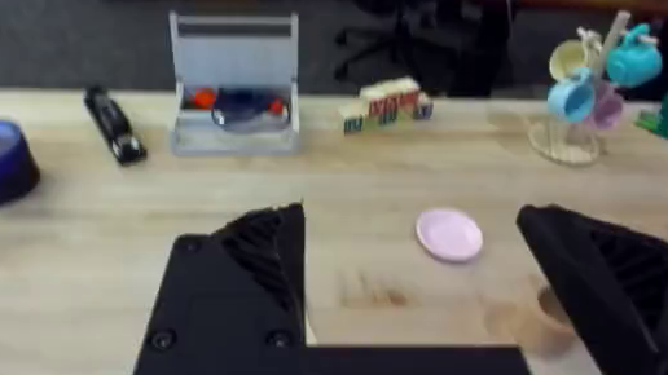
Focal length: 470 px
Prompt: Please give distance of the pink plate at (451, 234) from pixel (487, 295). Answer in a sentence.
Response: The straight-line distance between the pink plate at (451, 234) and pixel (487, 295) is 85 mm.

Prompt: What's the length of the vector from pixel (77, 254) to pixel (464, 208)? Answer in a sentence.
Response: The real-world distance between pixel (77, 254) and pixel (464, 208) is approximately 477 mm.

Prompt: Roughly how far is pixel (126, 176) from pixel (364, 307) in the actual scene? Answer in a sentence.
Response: Pixel (126, 176) and pixel (364, 307) are 359 mm apart.

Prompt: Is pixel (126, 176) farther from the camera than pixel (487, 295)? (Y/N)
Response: Y

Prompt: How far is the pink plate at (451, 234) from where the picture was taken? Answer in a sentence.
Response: The pink plate at (451, 234) lies at roughly 586 mm from the camera.

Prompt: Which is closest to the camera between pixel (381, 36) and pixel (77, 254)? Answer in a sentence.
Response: Of the two, pixel (381, 36) and pixel (77, 254), the one nearest the camera is pixel (77, 254).

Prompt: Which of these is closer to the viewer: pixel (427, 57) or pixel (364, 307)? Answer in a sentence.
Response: Looking at pixel (427, 57) and pixel (364, 307), the camera sits closer to pixel (364, 307).

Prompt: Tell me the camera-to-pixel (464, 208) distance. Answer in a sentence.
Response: The distance between the lens and pixel (464, 208) is 628 mm.

